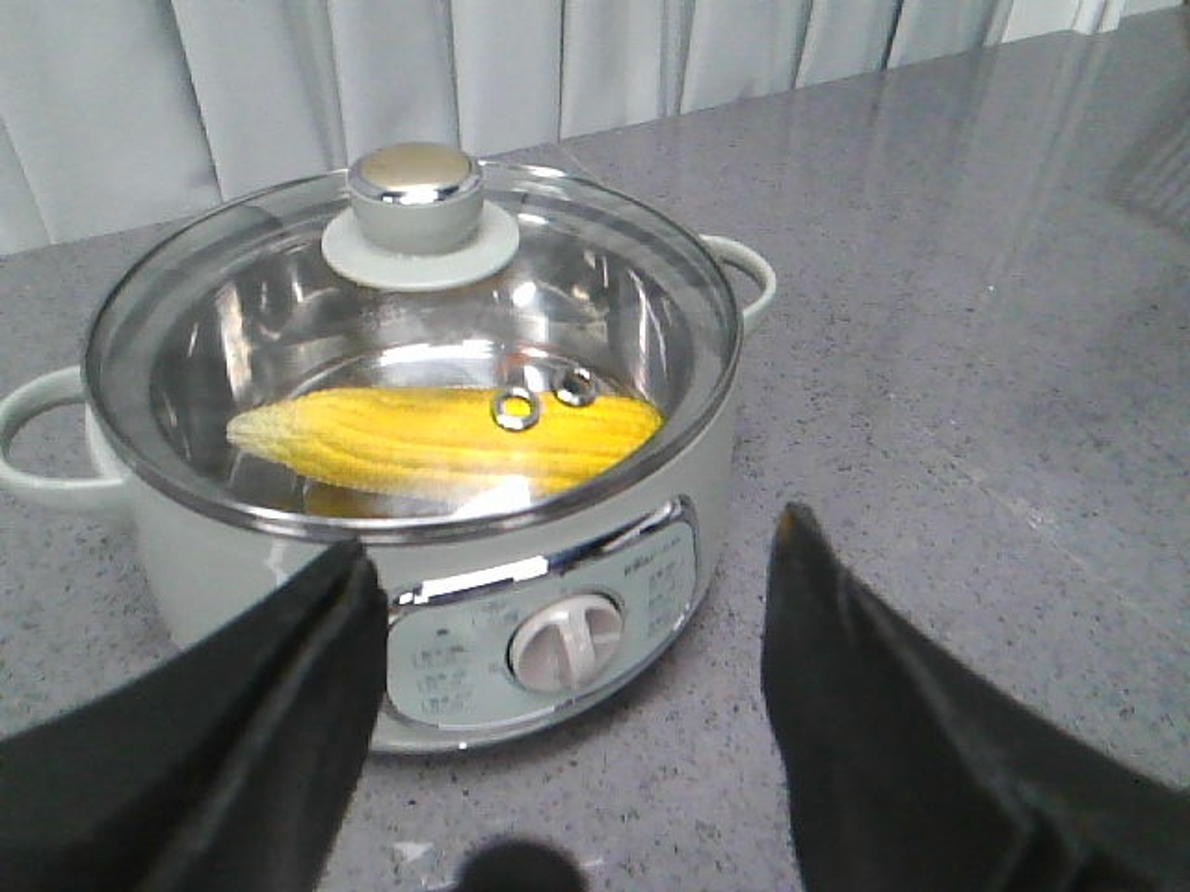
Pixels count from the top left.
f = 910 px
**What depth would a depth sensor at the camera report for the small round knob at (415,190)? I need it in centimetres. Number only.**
30.2

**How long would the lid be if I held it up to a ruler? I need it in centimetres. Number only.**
22.9

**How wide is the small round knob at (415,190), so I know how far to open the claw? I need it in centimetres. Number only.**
4.4

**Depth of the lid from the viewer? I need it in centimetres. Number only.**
36.6

